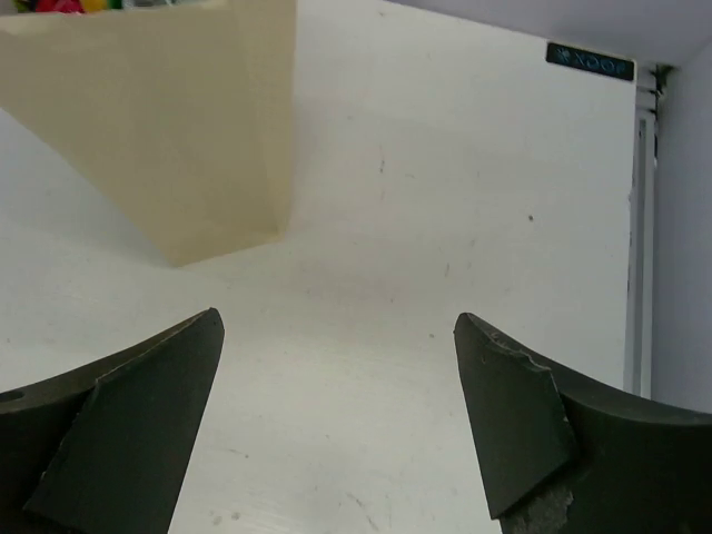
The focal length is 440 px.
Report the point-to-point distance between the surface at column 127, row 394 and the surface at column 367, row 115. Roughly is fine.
Approx. 45 centimetres
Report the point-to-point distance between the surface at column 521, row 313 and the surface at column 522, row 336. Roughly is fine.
Approx. 2 centimetres
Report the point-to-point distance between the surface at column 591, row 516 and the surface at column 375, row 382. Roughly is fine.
Approx. 34 centimetres
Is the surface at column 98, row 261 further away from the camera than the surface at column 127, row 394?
Yes
